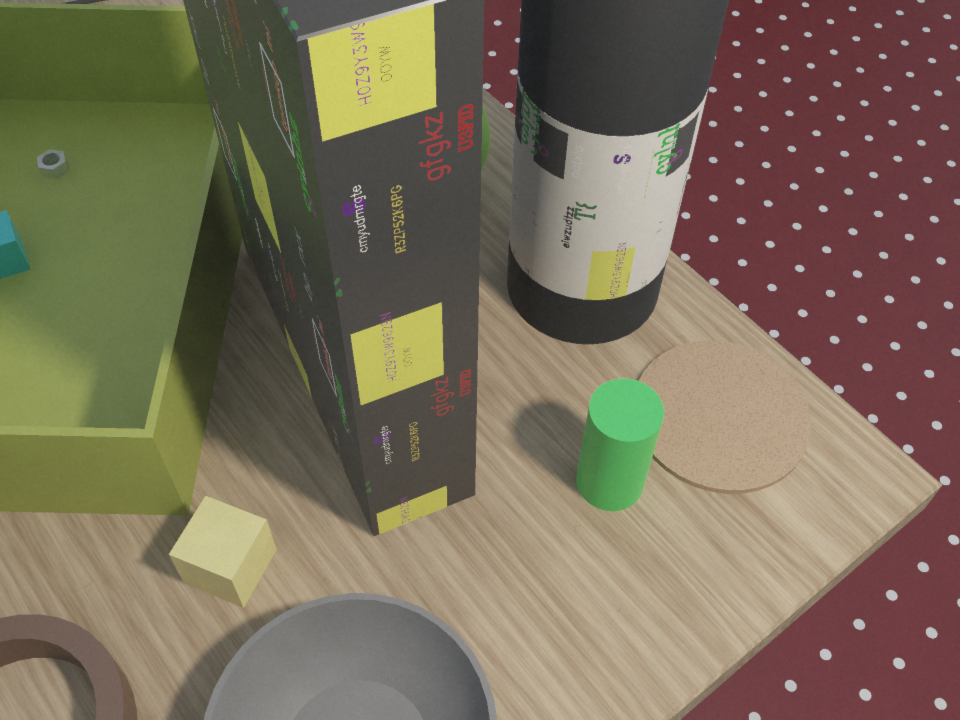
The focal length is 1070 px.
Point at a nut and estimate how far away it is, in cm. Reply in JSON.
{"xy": [52, 159], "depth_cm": 66.5}
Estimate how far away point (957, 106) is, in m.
1.684
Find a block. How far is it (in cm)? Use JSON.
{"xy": [223, 551], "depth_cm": 48.7}
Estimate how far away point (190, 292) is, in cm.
52.8
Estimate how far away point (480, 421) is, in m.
0.567
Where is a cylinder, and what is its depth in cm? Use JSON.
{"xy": [618, 443], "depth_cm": 48.5}
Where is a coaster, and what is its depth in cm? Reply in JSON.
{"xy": [727, 417], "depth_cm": 56.6}
